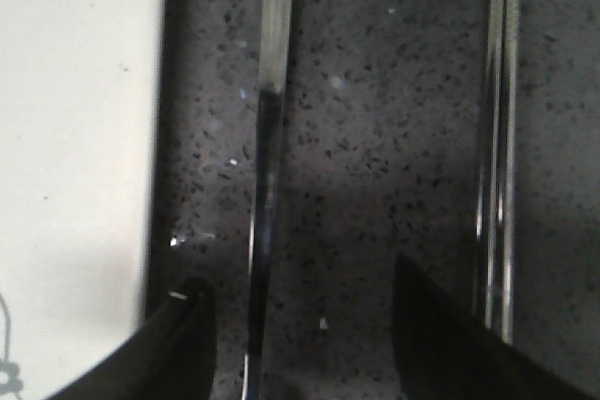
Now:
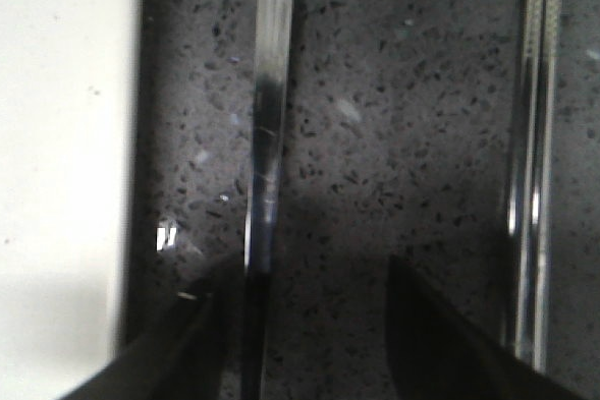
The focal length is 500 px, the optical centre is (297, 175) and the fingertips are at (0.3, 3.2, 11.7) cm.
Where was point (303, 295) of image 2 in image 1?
[301, 247]
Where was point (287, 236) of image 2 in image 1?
[287, 196]
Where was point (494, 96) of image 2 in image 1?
[465, 73]
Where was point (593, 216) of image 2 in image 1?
[553, 178]
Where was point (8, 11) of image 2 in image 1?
out of view
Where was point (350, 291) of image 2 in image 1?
[343, 245]
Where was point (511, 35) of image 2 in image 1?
[478, 21]
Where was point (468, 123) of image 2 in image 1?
[442, 97]
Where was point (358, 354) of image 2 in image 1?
[349, 301]
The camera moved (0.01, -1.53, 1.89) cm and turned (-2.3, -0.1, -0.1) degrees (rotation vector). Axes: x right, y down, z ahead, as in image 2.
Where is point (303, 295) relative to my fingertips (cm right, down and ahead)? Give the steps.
Match in image 1: (301, 247)
Lens distortion: small
Corrected for the turn = (301, 247) rotated by (2.3, 0.1, 0.1) degrees = (302, 227)
Shift in y = 227 - 295 = -68 px
Pixels from centre = 227 - 175 = 52 px
Depth = (focal length * move down - pixels from centre * move ahead) / shift = (500 * (-1.53) - 52 * 1.89) / (-68) = (-765 - 98.28) / (-68) = -863.28 / (-68) = 12.7 cm
Right of the camera = (x - centre x) * depth / focal length = (303 - 297) * 12.7 / 500 = 0.2 cm
Down from the camera = (y - centre y) * depth / focal length = (295 - 175) * 12.7 / 500 = 3.0 cm
From the fingertips = (right, down, depth) - fingertips = (0.2, 3.0, 12.7) - (0.3, 3.2, 11.7) = (-0.1, -0.2, 1.0) cm
Would closing now pinch that exact spot? maybe
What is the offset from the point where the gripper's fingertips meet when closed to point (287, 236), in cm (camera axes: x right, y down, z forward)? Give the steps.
Match in image 1: (287, 196)
Lens distortion: small
Corrected for the turn = (287, 196) rotated by (2.3, 0.1, 0.1) degrees = (288, 176)
Shift in y = 176 - 236 = -60 px
Pixels from centre = 176 - 175 = 1 px
Depth = (focal length * move down - pixels from centre * move ahead) / shift = (500 * (-1.53) - 1 * 1.89) / (-60) = (-765 - 1.89) / (-60) = -766.89 / (-60) = 12.8 cm
Right of the camera = (x - centre x) * depth / focal length = (287 - 297) * 12.8 / 500 = -0.3 cm
Down from the camera = (y - centre y) * depth / focal length = (236 - 175) * 12.8 / 500 = 1.6 cm
From the fingertips = (right, down, depth) - fingertips = (-0.3, 1.6, 12.8) - (0.3, 3.2, 11.7) = (-0.6, -1.6, 1.1) cm
Would closing now pinch that exact spot? no
